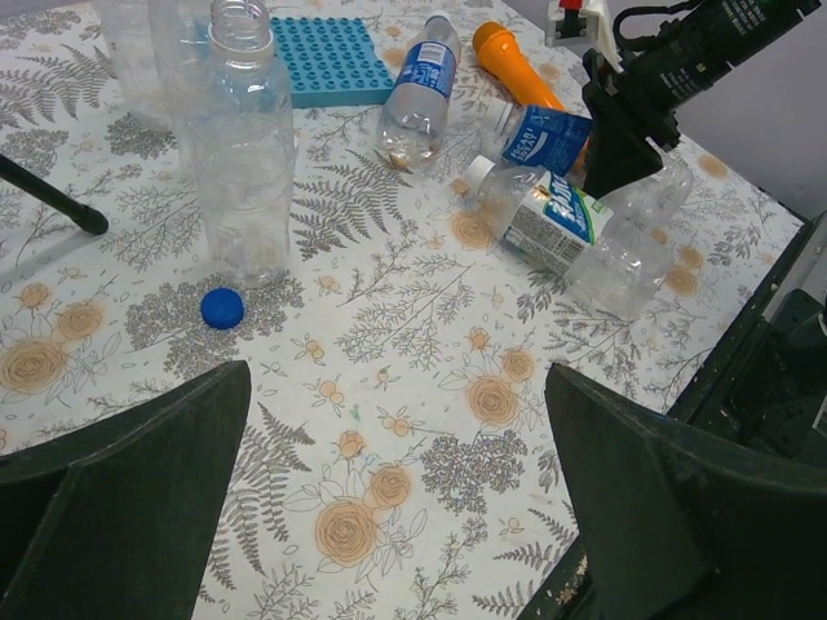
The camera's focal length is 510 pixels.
Q: Packing a shelf left to right in the order shown in the photo, does the blue cap near (x=222, y=306) go in after or before the bottle near (x=411, y=128)?
A: before
Q: If someone named the wrong side of the white cap near (x=481, y=167) for the blue cap near (x=222, y=306) from the camera's view, which side would a correction say: right or left?
A: left
